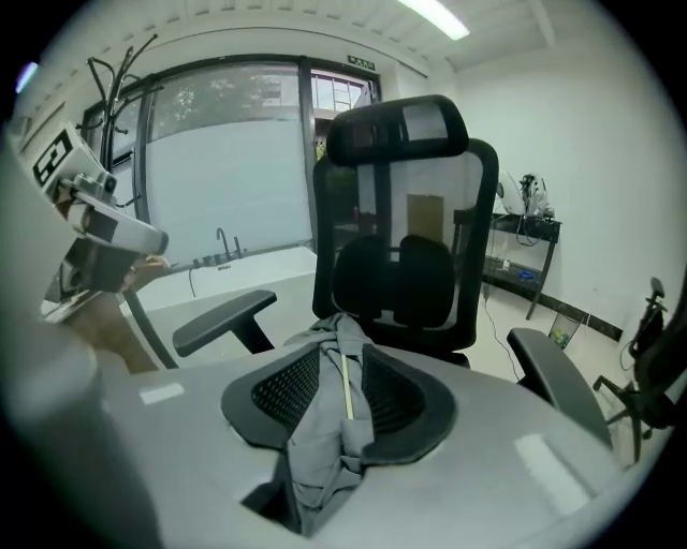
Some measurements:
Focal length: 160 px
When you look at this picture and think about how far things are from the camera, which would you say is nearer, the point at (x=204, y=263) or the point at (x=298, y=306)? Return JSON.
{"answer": "point at (x=298, y=306)"}
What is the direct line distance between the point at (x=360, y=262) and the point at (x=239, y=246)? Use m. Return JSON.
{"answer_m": 1.417}
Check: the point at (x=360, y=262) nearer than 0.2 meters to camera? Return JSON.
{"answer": false}
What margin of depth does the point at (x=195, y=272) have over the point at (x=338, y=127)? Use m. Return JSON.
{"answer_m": 0.740}
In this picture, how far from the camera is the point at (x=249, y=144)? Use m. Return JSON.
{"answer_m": 1.132}
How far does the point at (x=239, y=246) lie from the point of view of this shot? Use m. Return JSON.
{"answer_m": 1.393}
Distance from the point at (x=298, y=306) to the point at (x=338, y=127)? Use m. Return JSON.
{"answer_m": 0.812}
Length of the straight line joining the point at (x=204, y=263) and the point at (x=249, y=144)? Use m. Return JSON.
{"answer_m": 1.156}
